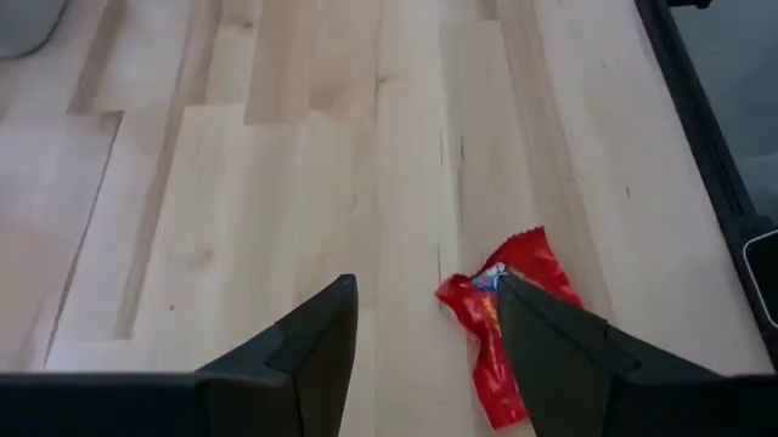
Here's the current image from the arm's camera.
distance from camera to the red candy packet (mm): 199
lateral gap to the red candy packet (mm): 56 right
